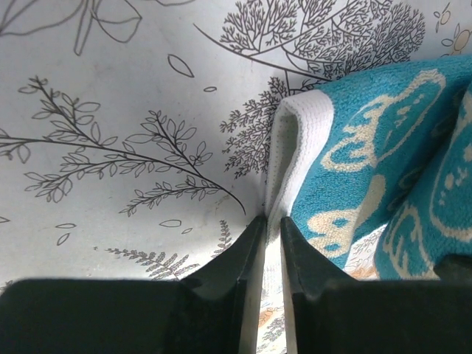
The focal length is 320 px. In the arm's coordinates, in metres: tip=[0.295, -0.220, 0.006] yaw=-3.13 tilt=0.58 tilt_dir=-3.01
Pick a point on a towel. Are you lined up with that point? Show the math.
Towel: pixel (361, 130)
Spot straight below the gripper: (267, 216)
Gap right in the picture: about 0.038 m
Gap up in the picture: about 0.043 m
Picture right, in the arm's axes = (cos(yaw), sin(yaw)) = (cos(-3.13), sin(-3.13)) = (-1.000, -0.012)
Picture up, in the arm's axes = (-sin(yaw), cos(yaw)) = (0.012, -1.000)
Move = gap right * picture right + gap up * picture up = 0.038 * (-1.000, -0.012) + 0.043 * (0.012, -1.000) = (-0.037, -0.043) m
New position = tip + move = (0.295, -0.220) + (-0.037, -0.043) = (0.258, -0.263) m
Length of the move = sqrt((-0.037)^2 + (-0.043)^2) = 0.057 m
Lined up (within 0.02 m)? 0.057 >= 0.02, so no
